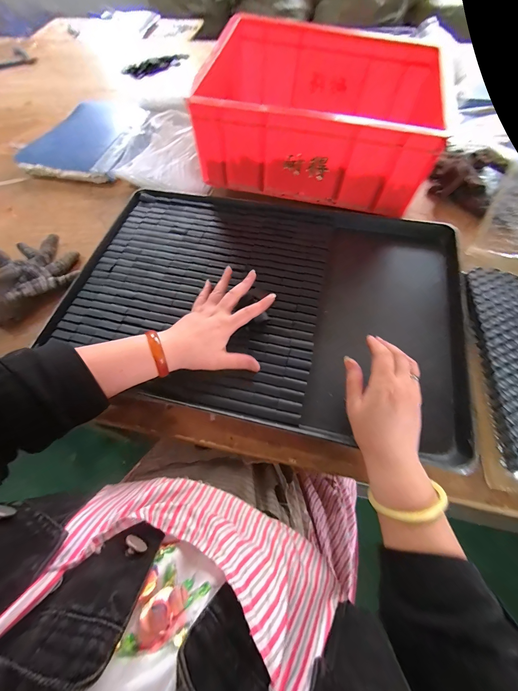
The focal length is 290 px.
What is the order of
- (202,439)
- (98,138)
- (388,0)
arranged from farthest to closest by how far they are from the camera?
1. (388,0)
2. (98,138)
3. (202,439)

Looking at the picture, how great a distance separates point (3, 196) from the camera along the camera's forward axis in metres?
0.628

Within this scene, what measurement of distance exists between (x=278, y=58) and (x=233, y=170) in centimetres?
27.5

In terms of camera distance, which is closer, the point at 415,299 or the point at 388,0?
the point at 415,299

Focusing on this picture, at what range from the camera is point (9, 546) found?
0.181 m

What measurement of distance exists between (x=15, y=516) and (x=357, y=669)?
25.6 cm

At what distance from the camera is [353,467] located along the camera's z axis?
0.350 metres

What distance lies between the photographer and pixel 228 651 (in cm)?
16.1

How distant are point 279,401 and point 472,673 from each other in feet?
0.855

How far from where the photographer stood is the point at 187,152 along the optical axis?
585 mm

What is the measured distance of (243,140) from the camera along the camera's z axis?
47.0 centimetres

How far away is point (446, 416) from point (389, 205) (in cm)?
37.5

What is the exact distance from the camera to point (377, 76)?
584mm

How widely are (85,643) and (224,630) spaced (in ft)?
0.242

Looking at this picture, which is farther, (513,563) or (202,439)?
(513,563)

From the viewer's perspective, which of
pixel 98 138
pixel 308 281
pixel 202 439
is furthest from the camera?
pixel 98 138

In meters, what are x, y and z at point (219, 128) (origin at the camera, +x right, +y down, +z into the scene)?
(-0.064, -0.351, 0.463)

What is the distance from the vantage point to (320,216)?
52.1cm

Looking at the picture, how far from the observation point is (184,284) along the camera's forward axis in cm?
46.6

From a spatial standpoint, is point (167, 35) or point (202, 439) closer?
point (202, 439)

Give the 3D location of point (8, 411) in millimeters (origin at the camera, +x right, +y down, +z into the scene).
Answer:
(-245, 65, 280)

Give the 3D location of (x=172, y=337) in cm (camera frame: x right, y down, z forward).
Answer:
(-11.2, -1.1, 36.9)

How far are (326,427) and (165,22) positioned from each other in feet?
5.804
